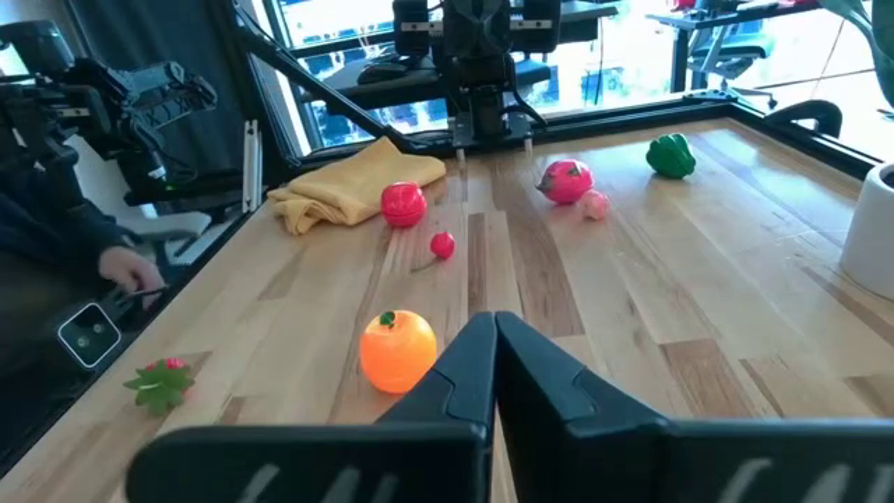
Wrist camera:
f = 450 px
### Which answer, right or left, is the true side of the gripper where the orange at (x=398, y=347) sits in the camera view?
left

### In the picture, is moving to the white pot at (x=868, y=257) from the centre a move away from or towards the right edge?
towards

